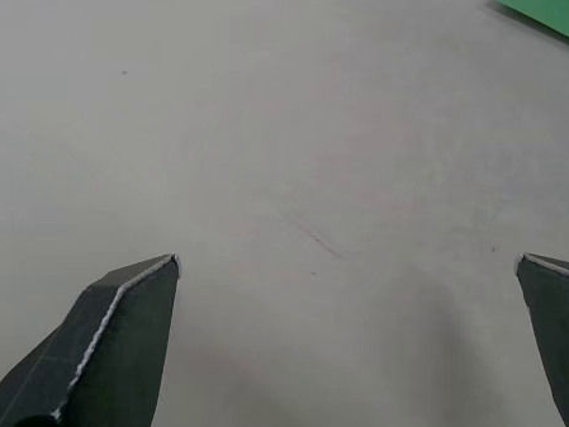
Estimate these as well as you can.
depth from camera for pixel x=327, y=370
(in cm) 13 centimeters
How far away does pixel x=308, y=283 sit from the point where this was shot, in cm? 14 centimeters
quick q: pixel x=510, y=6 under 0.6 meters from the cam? Yes
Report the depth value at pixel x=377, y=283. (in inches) 6 inches
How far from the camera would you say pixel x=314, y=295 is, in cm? 14 centimeters
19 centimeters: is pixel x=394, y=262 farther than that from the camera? No
